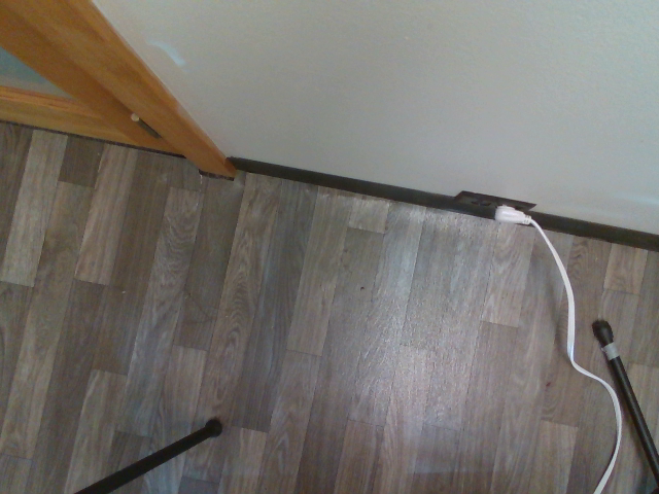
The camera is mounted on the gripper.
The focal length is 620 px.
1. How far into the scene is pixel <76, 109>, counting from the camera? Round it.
81cm
